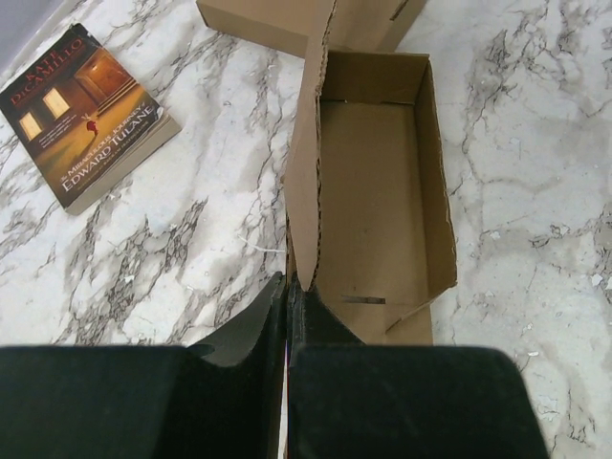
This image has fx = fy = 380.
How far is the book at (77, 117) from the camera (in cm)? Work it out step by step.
Physical span ≈ 12.7 cm
Endpoints: (31, 157), (130, 74)
Span in the image = √((130 − 31)² + (157 − 74)²) = 129 px
Distance = focal length × physical span / span in the image = 380 × 12.7 / 129 = 37.4 cm
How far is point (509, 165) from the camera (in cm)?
28.8
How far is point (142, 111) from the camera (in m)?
0.347
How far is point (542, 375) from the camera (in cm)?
23.3
